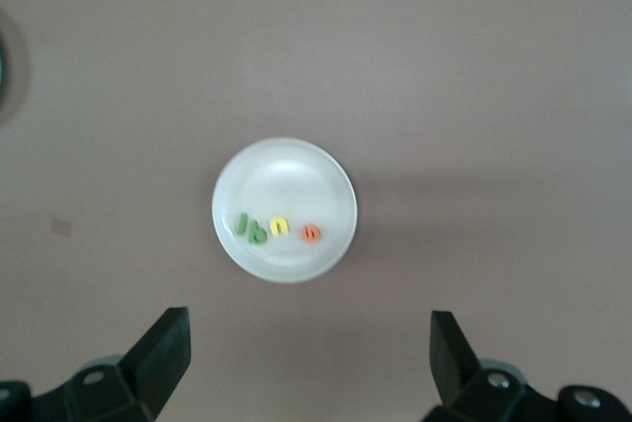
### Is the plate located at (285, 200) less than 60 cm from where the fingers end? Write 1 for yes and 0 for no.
1

